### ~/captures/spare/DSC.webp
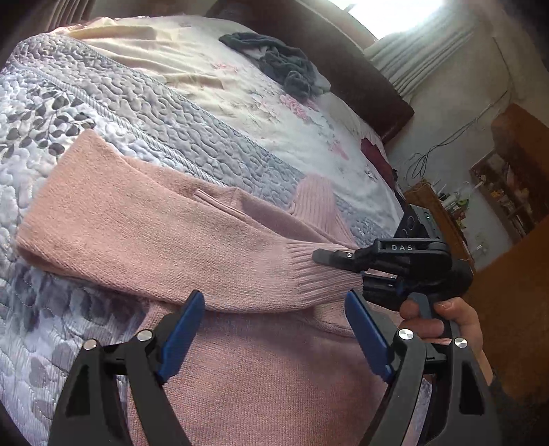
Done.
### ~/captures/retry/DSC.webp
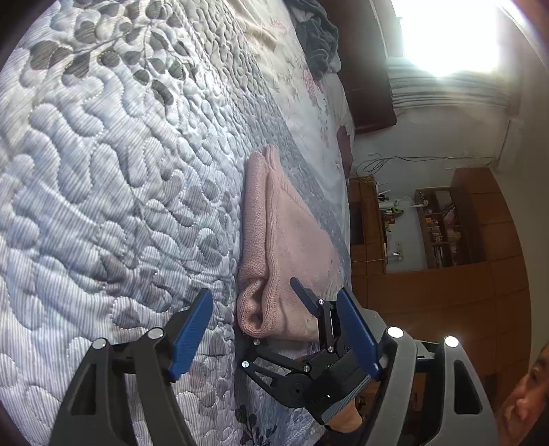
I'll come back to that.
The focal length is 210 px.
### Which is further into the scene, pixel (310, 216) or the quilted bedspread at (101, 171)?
Pixel (310, 216)

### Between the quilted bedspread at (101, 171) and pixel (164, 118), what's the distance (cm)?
Approximately 7 centimeters

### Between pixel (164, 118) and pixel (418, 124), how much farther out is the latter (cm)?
Approximately 147 centimeters

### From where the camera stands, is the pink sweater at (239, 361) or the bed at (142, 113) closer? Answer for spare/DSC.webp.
The pink sweater

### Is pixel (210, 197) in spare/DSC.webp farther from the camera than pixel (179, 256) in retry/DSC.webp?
Yes

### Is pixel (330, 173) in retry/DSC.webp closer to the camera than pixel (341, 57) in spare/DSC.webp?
Yes

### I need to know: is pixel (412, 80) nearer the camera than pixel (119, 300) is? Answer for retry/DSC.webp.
No

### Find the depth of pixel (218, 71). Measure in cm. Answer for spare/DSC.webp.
Approximately 48 centimeters

